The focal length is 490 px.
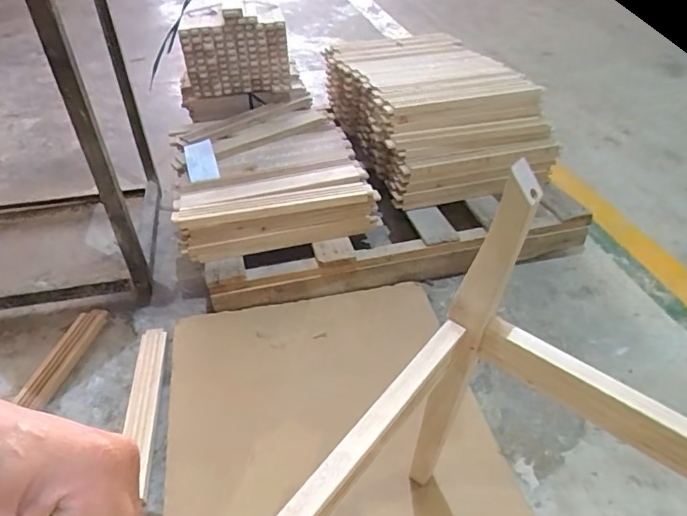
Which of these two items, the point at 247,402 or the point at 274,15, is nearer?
the point at 247,402

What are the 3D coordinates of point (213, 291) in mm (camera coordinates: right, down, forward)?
(-303, 78, 1149)

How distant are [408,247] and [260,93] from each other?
791 millimetres

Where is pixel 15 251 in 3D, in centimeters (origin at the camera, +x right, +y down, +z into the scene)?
(-100.8, -2.0, 151.6)

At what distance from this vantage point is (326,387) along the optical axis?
1.048 metres

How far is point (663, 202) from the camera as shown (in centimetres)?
154.8

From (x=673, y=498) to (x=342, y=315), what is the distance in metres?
0.715

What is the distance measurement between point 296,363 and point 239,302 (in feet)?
0.753

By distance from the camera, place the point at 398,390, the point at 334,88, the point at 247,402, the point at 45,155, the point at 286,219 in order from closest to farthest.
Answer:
the point at 398,390
the point at 247,402
the point at 286,219
the point at 334,88
the point at 45,155

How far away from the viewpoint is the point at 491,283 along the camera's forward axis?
54.7 cm

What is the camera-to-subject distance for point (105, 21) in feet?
4.791

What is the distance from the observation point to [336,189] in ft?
3.885

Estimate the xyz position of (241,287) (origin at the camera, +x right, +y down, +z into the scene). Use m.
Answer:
(-0.241, 0.070, 1.167)

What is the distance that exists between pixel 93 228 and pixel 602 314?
57.16 inches

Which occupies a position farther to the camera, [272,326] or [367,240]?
[367,240]

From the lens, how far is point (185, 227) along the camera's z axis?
1131 mm

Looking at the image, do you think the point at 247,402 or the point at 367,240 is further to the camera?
the point at 367,240

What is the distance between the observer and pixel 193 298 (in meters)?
1.251

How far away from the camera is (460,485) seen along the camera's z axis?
0.871m

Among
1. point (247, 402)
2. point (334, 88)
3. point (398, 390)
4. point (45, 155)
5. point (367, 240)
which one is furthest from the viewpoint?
point (45, 155)

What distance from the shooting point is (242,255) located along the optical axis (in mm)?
1206

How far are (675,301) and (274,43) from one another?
1326 mm

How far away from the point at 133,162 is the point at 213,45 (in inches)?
26.03
